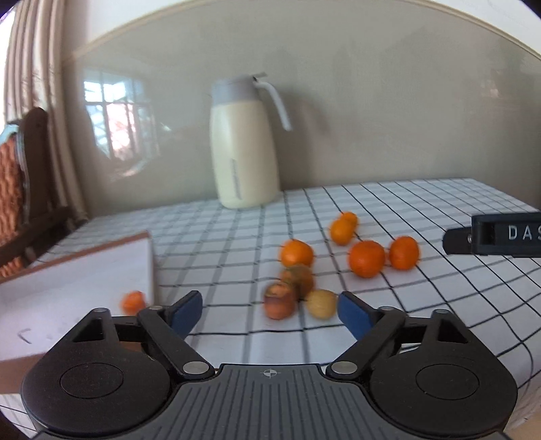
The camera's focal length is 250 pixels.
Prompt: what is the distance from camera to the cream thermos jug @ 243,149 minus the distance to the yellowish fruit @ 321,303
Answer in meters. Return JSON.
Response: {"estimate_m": 0.263}

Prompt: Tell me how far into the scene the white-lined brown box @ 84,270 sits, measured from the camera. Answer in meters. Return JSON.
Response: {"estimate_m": 0.299}

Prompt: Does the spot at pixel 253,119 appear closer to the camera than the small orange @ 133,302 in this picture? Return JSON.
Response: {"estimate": false}

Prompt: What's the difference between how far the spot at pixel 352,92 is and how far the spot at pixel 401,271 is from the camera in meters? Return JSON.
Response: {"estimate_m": 0.280}

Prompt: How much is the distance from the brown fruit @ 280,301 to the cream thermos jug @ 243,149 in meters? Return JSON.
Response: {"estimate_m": 0.344}

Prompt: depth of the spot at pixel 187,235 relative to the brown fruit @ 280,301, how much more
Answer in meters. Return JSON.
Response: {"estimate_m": 0.216}

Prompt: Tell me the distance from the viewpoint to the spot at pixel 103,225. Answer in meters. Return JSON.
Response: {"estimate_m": 0.553}

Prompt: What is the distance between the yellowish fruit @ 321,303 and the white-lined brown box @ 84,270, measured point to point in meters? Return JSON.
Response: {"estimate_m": 0.333}

